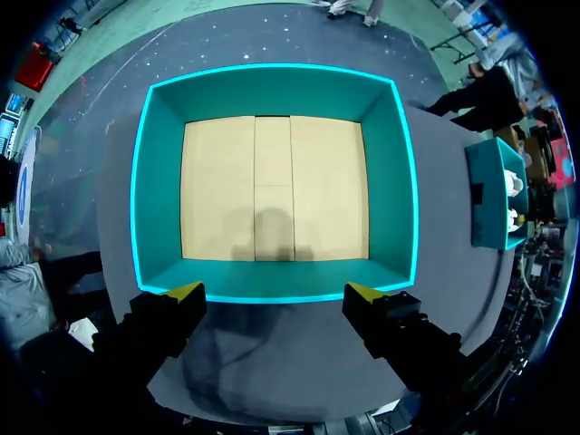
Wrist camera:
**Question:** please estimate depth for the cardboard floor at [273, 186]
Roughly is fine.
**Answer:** 33 cm.

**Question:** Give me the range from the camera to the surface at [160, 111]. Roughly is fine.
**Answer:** 23 cm.

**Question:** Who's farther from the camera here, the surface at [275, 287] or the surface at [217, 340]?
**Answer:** The surface at [217, 340].

